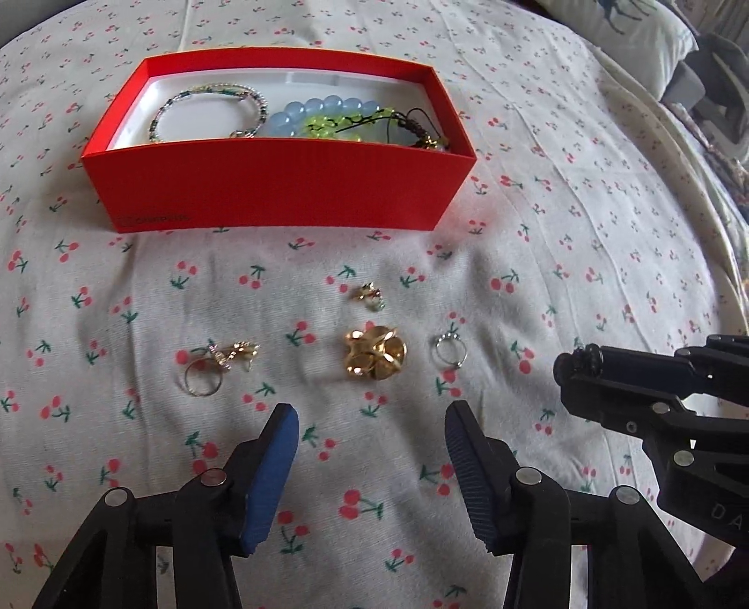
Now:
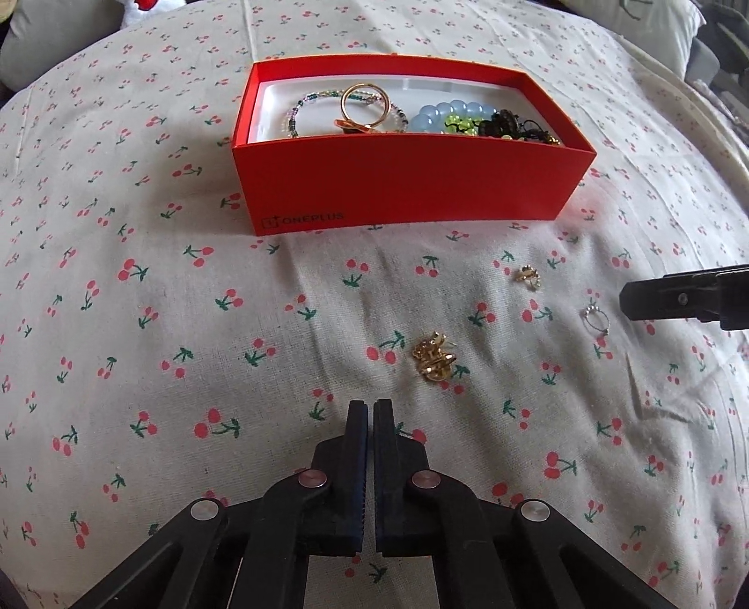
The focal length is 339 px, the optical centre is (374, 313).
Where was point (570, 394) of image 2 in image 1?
[392, 430]
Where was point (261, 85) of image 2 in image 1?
[149, 80]
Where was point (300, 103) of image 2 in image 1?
[169, 102]
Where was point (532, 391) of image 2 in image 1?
[343, 421]
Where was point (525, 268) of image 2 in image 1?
[366, 287]
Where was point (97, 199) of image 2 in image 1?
[12, 186]
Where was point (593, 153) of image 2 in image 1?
[474, 160]
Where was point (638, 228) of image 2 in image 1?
[542, 247]
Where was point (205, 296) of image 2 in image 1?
[64, 292]
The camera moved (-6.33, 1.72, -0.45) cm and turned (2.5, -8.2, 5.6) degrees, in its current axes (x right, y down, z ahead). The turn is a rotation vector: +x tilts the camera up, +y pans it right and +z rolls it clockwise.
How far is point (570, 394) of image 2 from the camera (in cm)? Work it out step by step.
Match in image 1: (392, 430)
Lens distortion: too large to triangulate
Depth ≈ 14.5 cm
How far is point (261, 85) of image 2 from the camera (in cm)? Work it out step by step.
Match in image 1: (149, 80)
Lens distortion: too large to triangulate
Depth ≈ 17.2 cm
